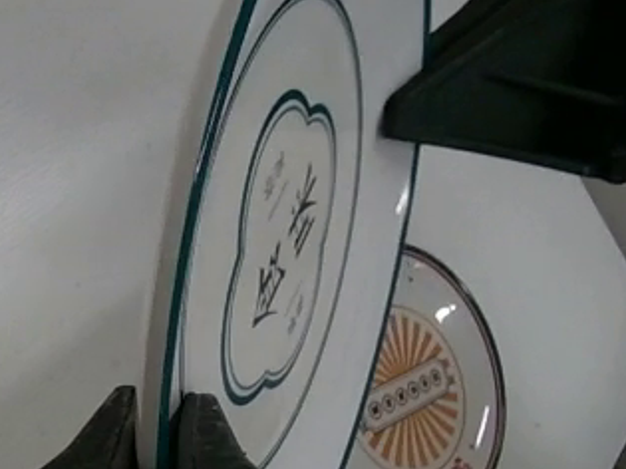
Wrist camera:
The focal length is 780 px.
the spot at (163, 392) distance from lens: 116 millimetres.
the spot at (30, 191) range from camera: 375 millimetres.
depth of the spot at (555, 163): 270 millimetres.
the spot at (493, 161) depth estimate: 652 millimetres.
the spot at (152, 418) depth: 116 millimetres.
3D dist the spot at (356, 189) to the spot at (493, 161): 437 millimetres.
depth at the spot at (356, 189): 237 millimetres.
